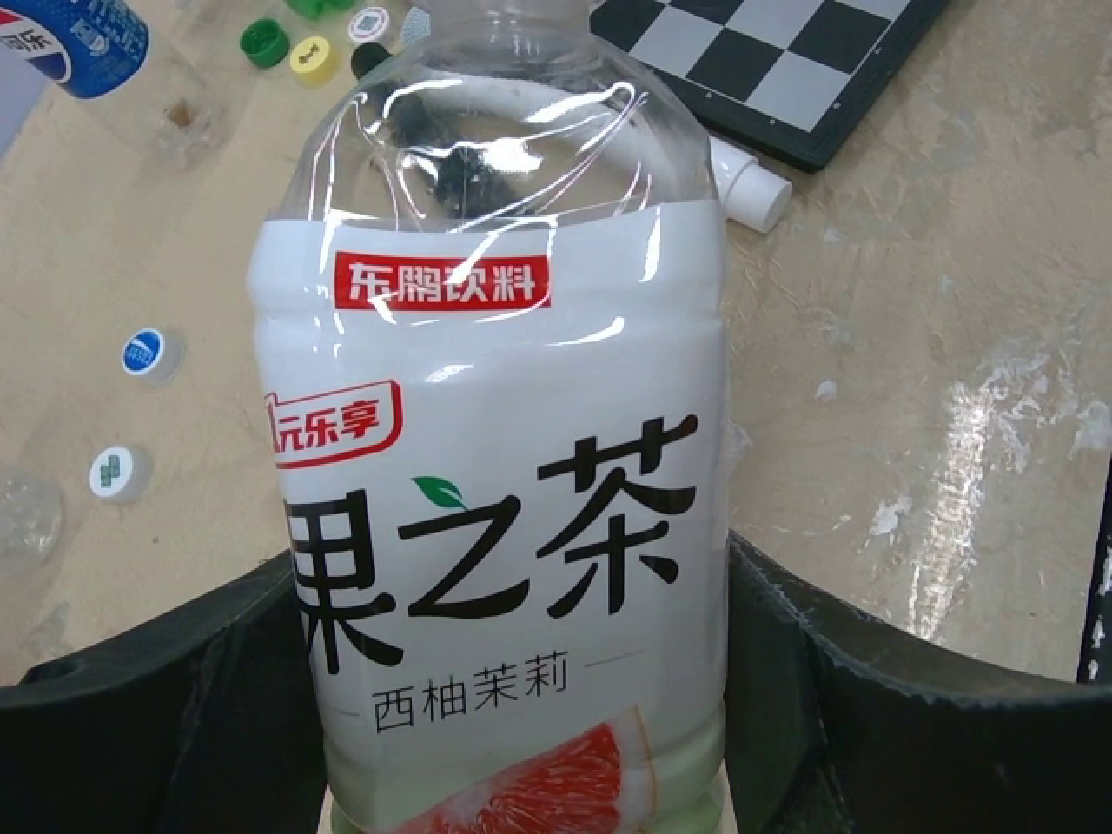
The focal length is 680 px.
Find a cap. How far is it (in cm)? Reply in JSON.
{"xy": [122, 469], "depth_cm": 36.2}
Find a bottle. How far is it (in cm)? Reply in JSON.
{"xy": [489, 287], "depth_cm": 8.3}
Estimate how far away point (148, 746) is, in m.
0.069
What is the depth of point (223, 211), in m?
0.419
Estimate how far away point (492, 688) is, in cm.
9.5
